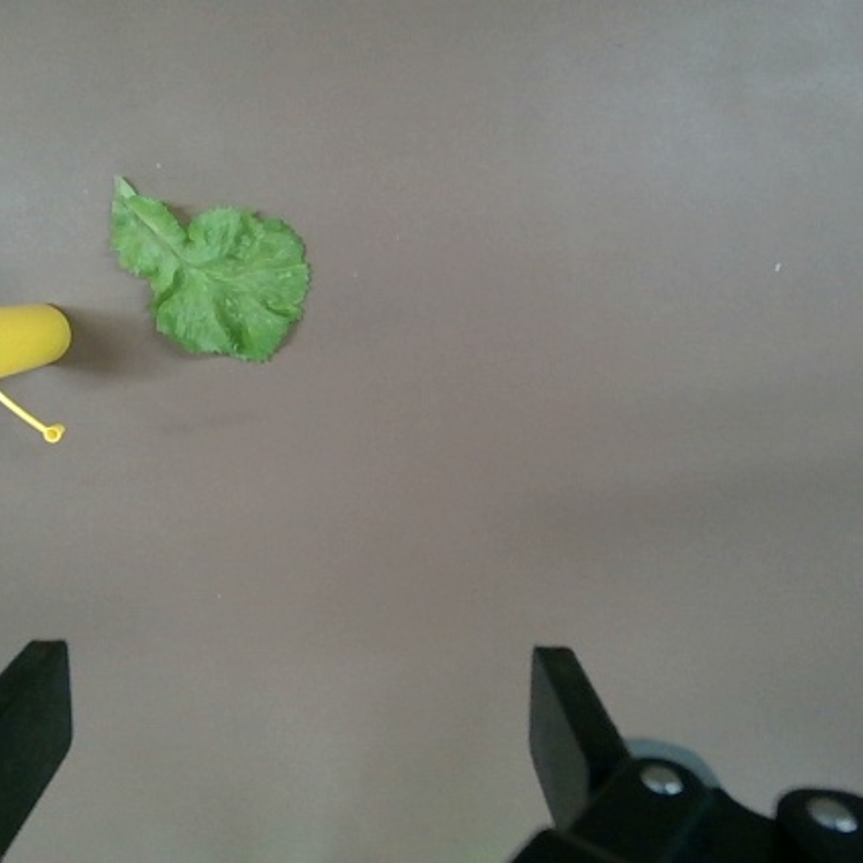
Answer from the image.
1. I want to know how far the leaf is from the camera.
Options: 140 mm | 597 mm | 289 mm | 1233 mm
597 mm
2. Ignore everything else; how wide is the leaf?
Options: 93 mm | 221 mm | 341 mm | 144 mm
144 mm
